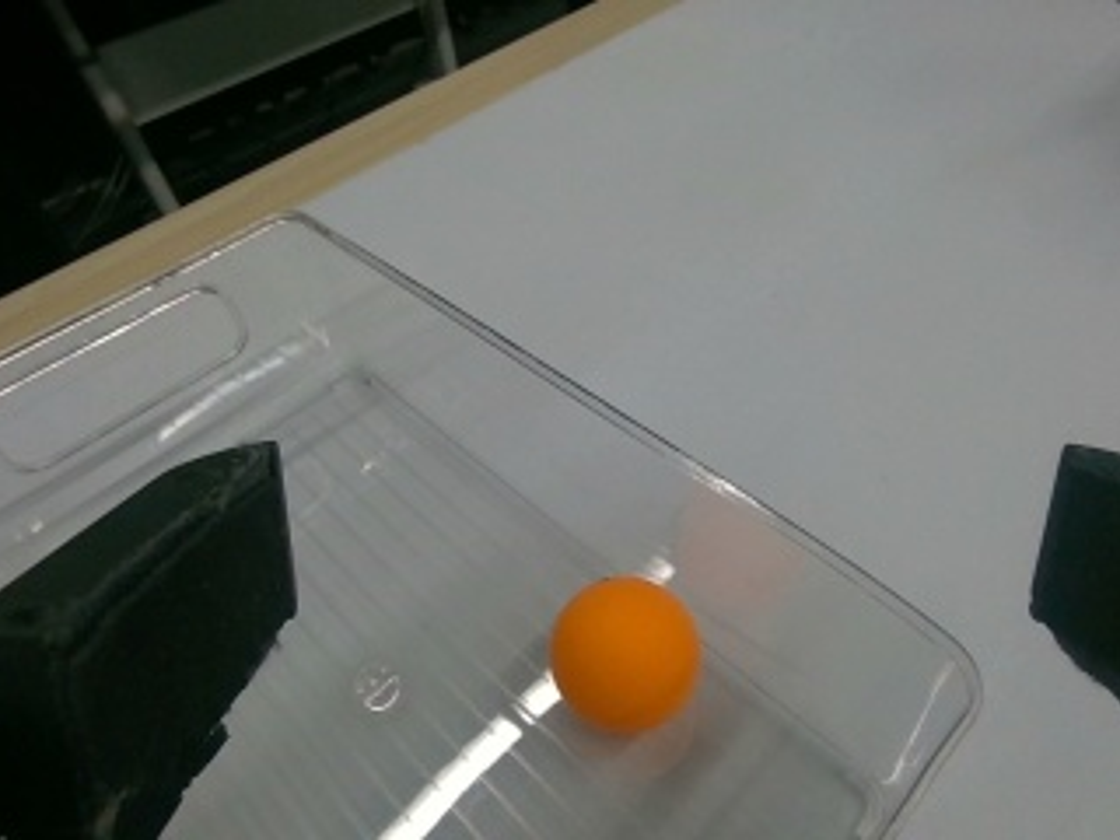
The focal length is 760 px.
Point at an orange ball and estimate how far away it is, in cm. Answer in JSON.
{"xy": [624, 642], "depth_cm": 19.1}
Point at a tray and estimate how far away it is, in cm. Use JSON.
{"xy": [484, 495], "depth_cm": 28.0}
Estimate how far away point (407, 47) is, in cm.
216.7
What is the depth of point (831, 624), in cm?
23.6
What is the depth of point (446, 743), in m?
0.219
